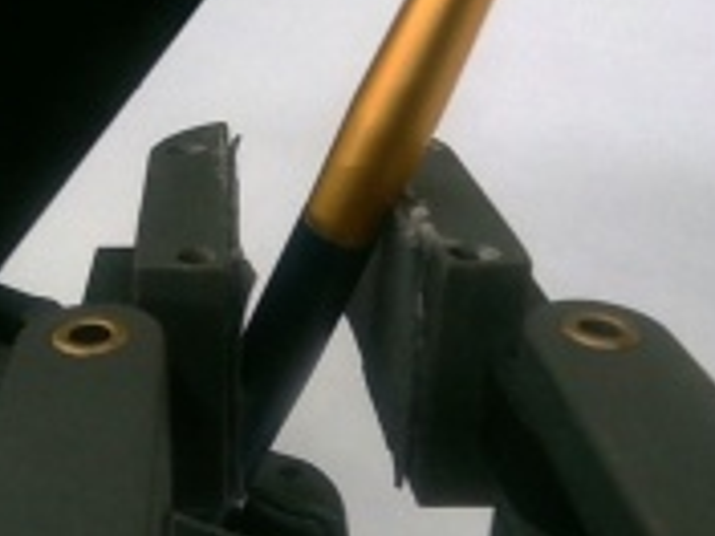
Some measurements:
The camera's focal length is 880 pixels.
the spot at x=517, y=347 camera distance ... 0.079m
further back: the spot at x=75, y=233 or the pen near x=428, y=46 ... the spot at x=75, y=233
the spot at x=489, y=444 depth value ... 0.083m
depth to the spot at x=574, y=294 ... 0.222m
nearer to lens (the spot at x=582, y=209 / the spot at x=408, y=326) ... the spot at x=408, y=326
